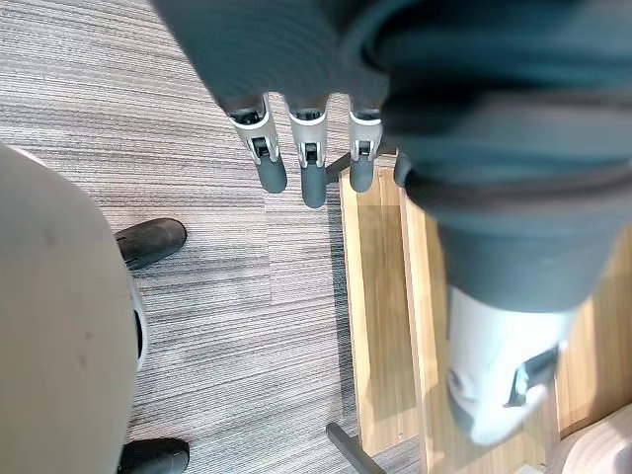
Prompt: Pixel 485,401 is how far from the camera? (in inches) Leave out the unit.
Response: 3.0

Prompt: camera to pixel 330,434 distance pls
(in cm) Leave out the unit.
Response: 60.5

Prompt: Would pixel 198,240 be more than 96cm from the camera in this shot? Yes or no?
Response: No.

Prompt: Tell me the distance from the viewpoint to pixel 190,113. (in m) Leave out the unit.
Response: 0.515

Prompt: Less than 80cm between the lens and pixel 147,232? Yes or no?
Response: Yes.

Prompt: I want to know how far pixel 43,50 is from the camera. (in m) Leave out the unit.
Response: 0.426

